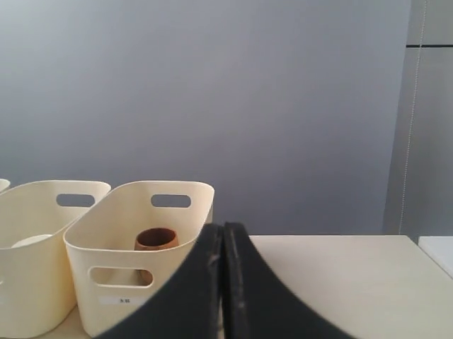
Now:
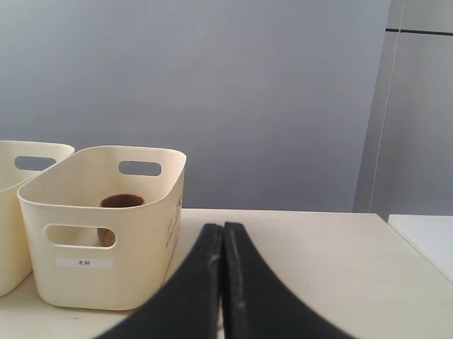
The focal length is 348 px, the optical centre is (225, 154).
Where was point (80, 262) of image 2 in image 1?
[121, 300]
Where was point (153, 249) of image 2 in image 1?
hidden
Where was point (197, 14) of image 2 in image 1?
[219, 46]
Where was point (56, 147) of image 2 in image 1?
[93, 185]
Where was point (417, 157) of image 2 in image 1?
[446, 173]
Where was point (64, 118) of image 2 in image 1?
[97, 150]
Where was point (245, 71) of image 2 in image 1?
[267, 97]
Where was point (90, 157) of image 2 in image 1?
[125, 193]
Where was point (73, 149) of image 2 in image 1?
[109, 186]
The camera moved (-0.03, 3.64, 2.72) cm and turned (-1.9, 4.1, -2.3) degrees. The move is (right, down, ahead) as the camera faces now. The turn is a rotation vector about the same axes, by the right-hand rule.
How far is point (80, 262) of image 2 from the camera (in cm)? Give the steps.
In image 1: (121, 300)
Lens distortion: small
Without the rotation = (121, 300) rotated by (1.9, -4.1, 2.3) degrees = (89, 285)
Disparity in y = 285 - 262 = 23 px
Pixels from centre = 285 - 154 = 131 px
Depth = (focal length * move down - pixels from centre * move ahead) / disparity = (348 * 3.64 - 131 * 2.72) / 23 = (1266.72 - 356.32) / 23 = 910.4 / 23 = 39.6 cm
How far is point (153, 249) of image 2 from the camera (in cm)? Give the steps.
In image 1: hidden, so can't triangulate
Depth: about 41.9 cm
